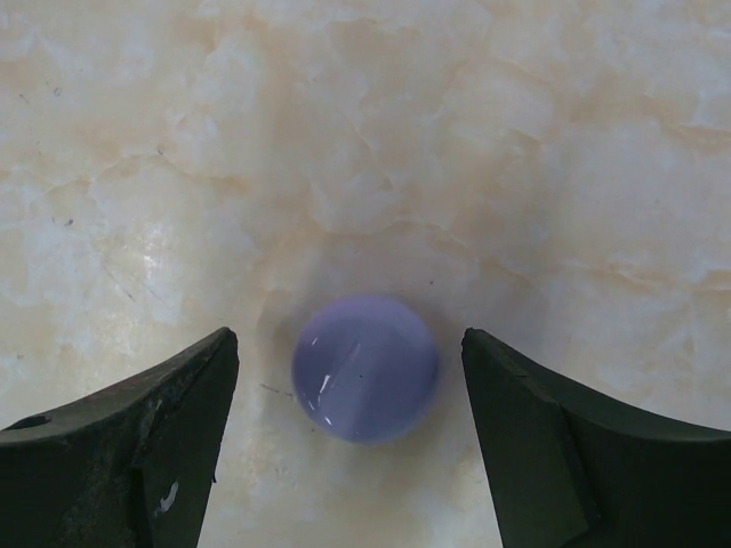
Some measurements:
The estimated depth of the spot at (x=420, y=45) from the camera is 157 millimeters.
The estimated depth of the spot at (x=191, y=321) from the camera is 168 millimeters.
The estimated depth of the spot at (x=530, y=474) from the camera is 92 millimeters.
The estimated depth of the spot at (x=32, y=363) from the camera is 176 millimeters.
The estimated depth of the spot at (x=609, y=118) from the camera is 150 millimeters.
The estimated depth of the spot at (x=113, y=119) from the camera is 170 millimeters.
